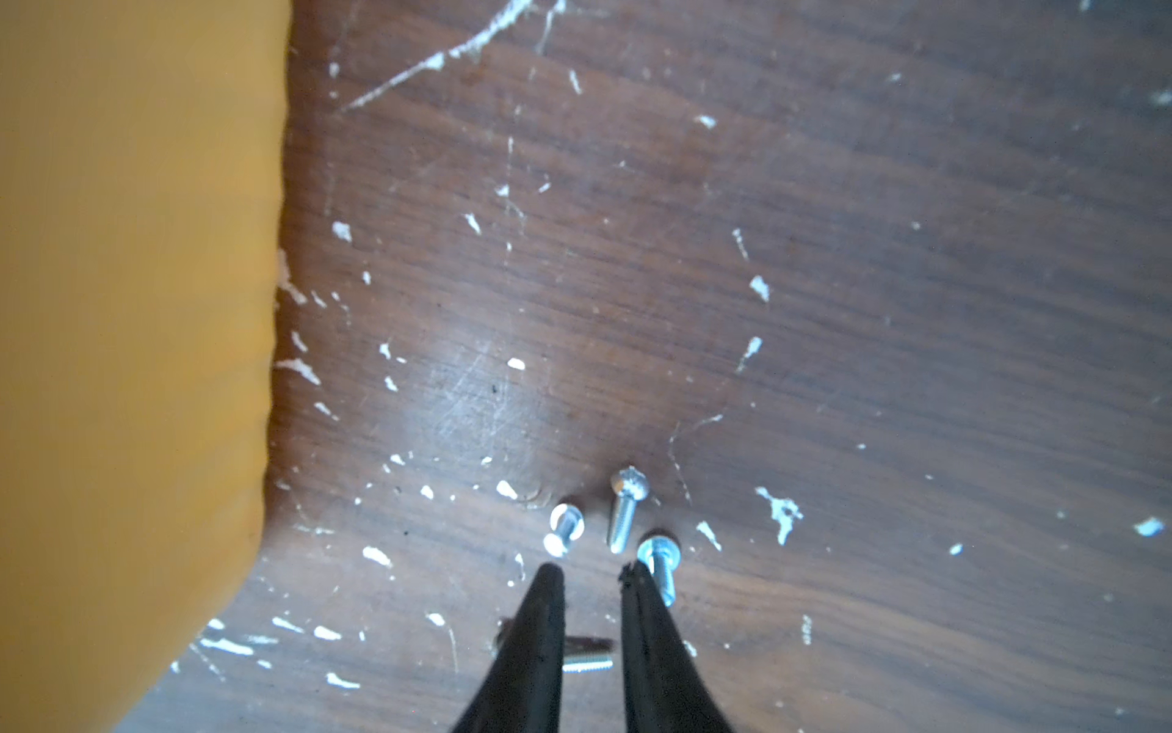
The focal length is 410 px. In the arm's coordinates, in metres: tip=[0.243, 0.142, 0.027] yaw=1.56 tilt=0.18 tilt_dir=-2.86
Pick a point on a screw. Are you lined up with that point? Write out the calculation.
Screw: pixel (629, 482)
Spot straight below the gripper: (591, 529)
Offset right in the picture ≈ 0.010 m
Offset up in the picture ≈ 0.019 m
Picture right, in the arm's axes = (cos(yaw), sin(yaw)) = (cos(1.56), sin(1.56)) = (0.011, 1.000)
Picture up, in the arm's axes = (-sin(yaw), cos(yaw)) = (-1.000, 0.011)
Move = offset right × picture right + offset up × picture up = 0.010 × (0.011, 1.000) + 0.019 × (-1.000, 0.011) = (-0.019, 0.010) m
Target = tip + move = (0.243, 0.142) + (-0.019, 0.010) = (0.224, 0.152) m
Length of the move = √((-0.019)² + 0.010²) = 0.021 m
Lined up (within 0.02 m)? 0.021 ≥ 0.02, so no
